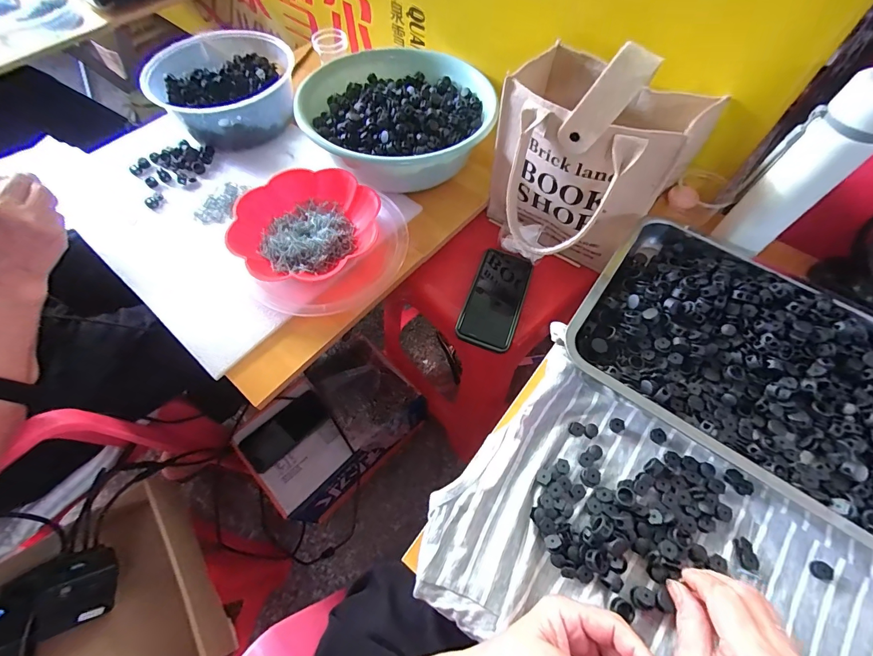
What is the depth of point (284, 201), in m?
0.516
